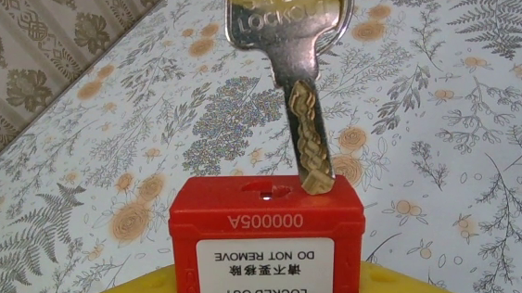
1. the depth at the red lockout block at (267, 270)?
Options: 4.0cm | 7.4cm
7.4cm
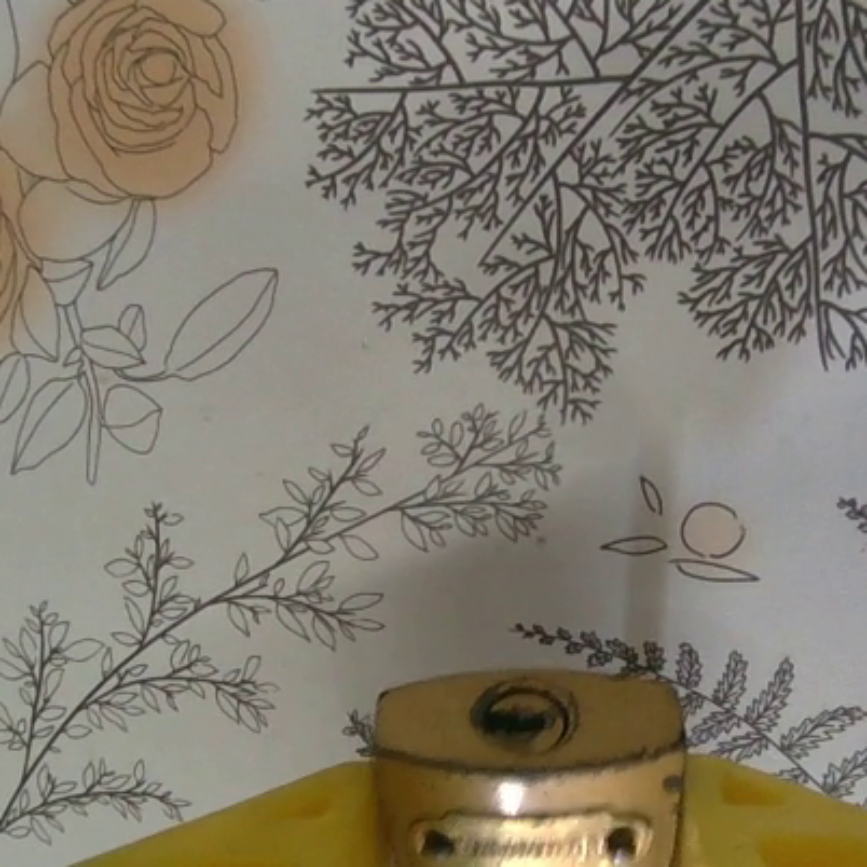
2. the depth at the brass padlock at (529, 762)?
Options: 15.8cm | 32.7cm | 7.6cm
7.6cm
